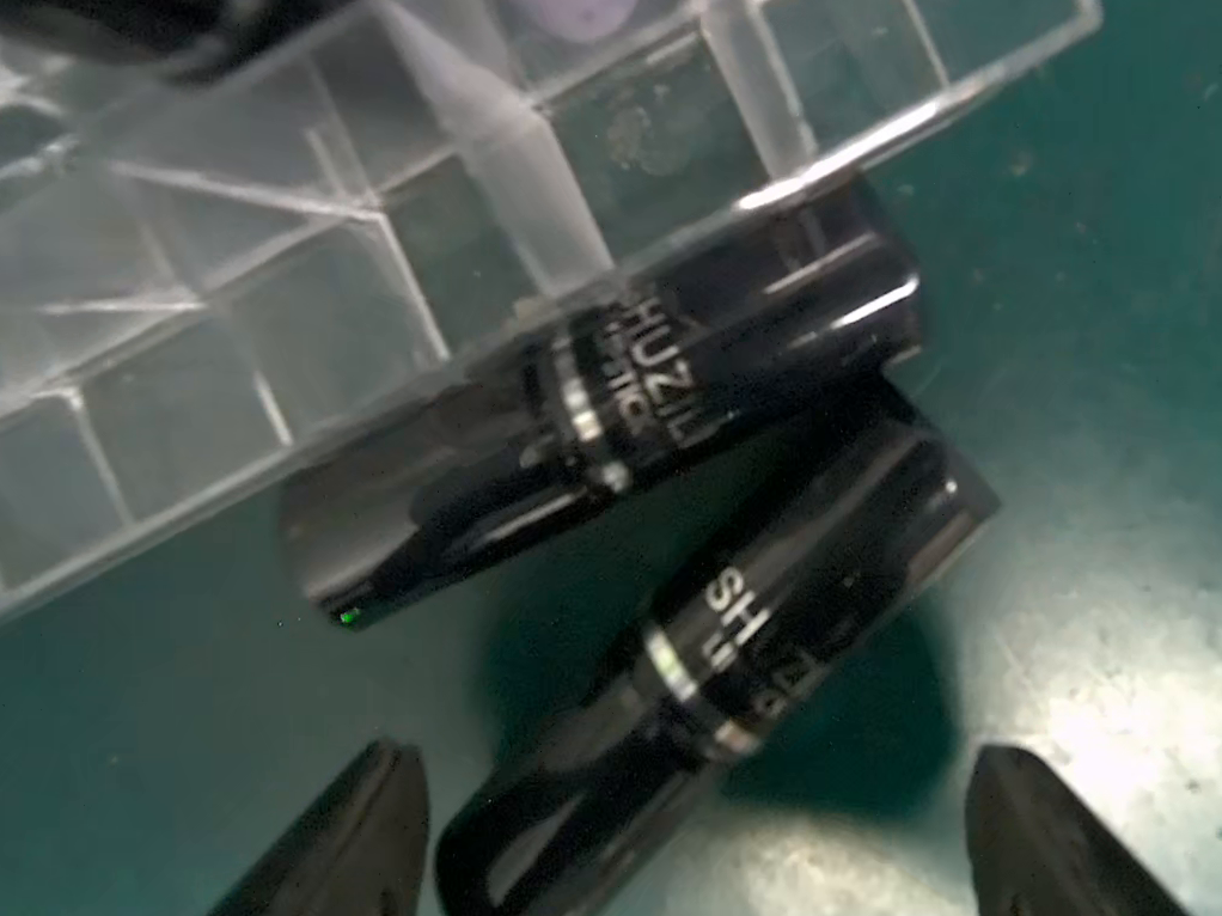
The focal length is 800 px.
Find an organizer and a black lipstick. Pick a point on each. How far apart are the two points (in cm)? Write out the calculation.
Organizer: pixel (179, 298), depth ~ 10.4 cm
Black lipstick: pixel (849, 532), depth ~ 8.8 cm
Difference across the image ~ 8.7 cm
Depth difference = 10.4 - 8.8 = 1.6 cm
Total distance = sqrt(difference across the image**2 + depth difference**2) = sqrt(8.7**2 + 1.6**2) = 8.8 cm
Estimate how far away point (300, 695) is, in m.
0.110
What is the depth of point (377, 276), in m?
0.103
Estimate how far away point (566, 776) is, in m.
0.091
